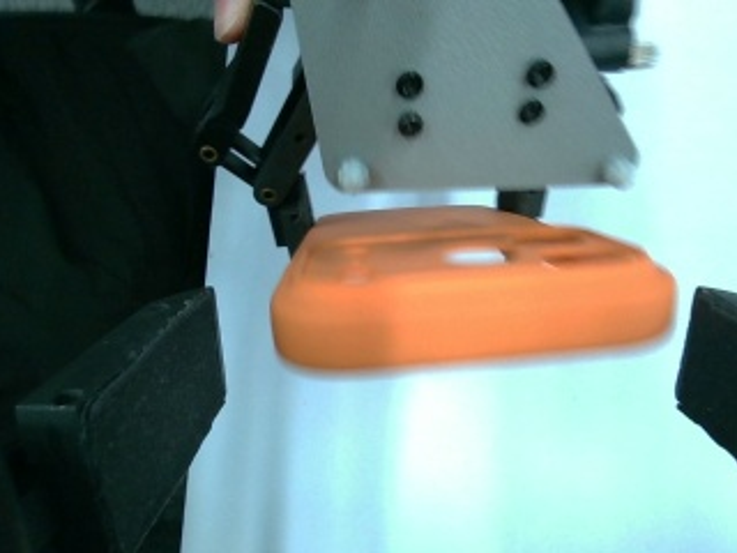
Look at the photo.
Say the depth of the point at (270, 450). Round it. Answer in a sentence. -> The z-distance from the camera to the point at (270, 450) is 25 cm.
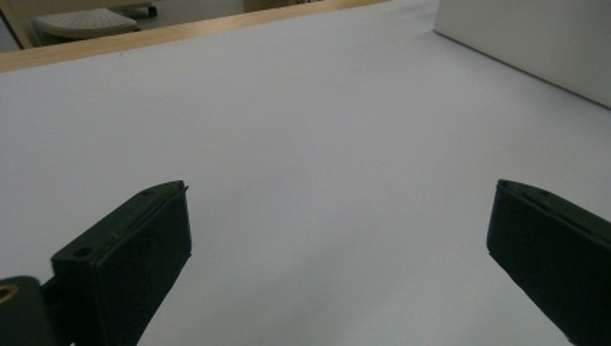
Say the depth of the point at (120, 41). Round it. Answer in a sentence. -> The z-distance from the camera to the point at (120, 41) is 40 cm.
